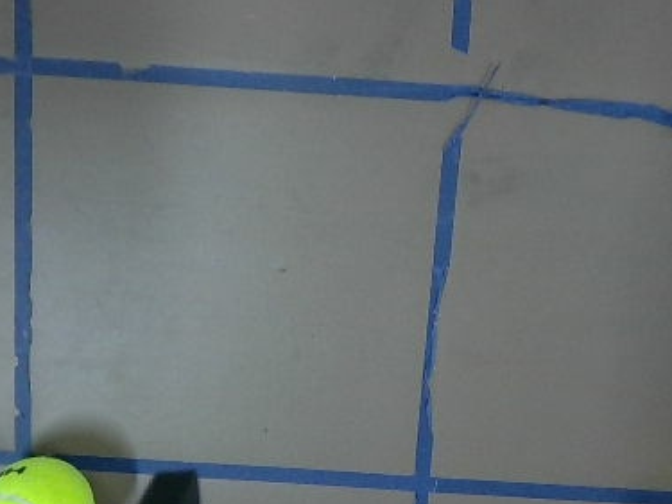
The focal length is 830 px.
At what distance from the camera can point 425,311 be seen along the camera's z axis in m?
0.49

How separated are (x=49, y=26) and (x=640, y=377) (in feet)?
1.30

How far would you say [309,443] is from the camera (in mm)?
517

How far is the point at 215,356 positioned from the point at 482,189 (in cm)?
18.6

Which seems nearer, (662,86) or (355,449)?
(662,86)

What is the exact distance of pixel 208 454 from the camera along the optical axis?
522 mm

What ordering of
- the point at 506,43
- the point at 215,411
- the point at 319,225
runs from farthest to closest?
1. the point at 215,411
2. the point at 319,225
3. the point at 506,43

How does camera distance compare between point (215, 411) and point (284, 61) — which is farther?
point (215, 411)

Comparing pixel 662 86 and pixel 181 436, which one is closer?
pixel 662 86

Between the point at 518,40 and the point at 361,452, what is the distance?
10.32 inches

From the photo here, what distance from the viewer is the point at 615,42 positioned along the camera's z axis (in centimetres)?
44.8

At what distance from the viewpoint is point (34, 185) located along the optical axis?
1.599ft

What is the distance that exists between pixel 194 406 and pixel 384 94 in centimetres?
21.9

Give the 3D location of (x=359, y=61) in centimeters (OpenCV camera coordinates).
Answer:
(1.3, -10.6, 45.9)

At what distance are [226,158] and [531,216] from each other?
0.584 feet

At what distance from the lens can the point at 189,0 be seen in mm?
457

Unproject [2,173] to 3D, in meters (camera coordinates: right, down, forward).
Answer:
(-0.191, -0.046, 0.487)

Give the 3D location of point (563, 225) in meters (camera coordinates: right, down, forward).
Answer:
(0.132, -0.015, 0.475)

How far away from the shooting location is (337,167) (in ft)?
1.56

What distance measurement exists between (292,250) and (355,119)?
0.09 metres

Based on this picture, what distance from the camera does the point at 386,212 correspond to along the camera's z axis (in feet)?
1.57

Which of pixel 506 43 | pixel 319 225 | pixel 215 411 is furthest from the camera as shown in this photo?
pixel 215 411

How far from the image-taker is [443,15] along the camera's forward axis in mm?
450
